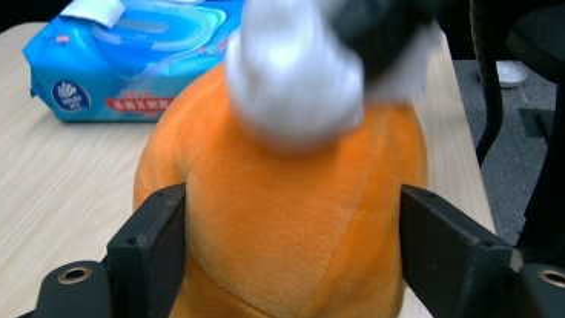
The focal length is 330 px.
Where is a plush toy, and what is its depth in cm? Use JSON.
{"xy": [286, 92], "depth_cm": 7.4}
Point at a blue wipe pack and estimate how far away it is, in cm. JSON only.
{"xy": [111, 72], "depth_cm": 25.8}
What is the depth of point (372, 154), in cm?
9.3
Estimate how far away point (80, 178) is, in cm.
25.6
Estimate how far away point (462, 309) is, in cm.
6.7
